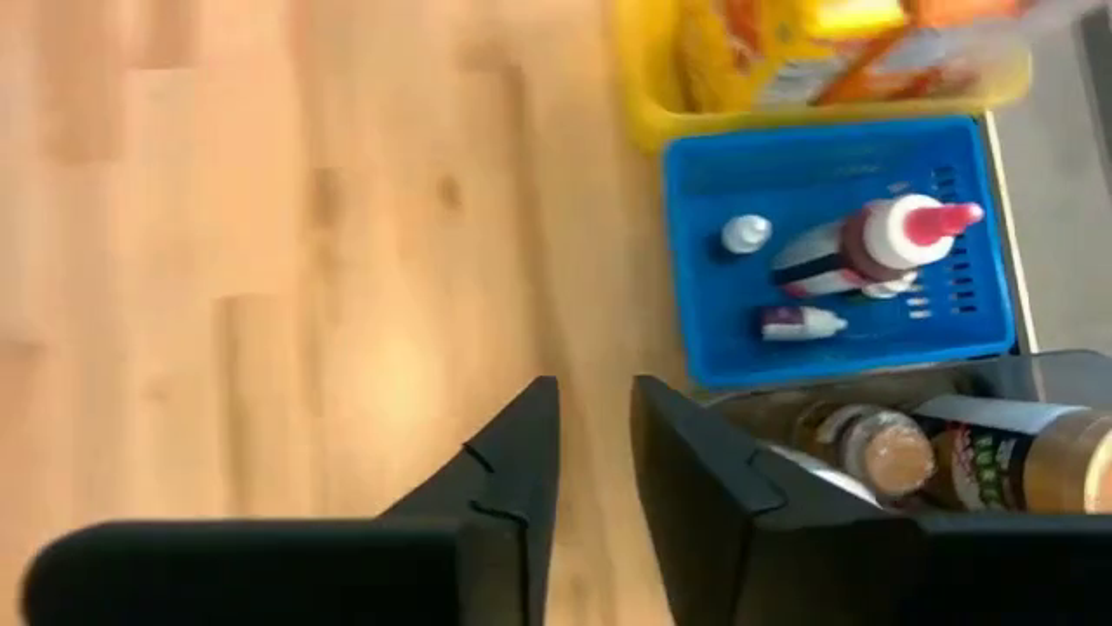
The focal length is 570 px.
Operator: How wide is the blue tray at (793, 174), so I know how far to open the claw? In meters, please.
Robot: About 0.153 m, judging by the image.
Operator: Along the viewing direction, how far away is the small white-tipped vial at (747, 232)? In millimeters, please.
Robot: It's 268 mm away.
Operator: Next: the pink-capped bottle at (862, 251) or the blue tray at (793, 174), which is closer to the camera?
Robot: It's the pink-capped bottle.
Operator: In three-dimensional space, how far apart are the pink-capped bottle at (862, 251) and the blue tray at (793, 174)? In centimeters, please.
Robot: Looks like 8.1 cm.
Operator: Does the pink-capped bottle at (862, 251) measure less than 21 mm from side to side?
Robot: No.
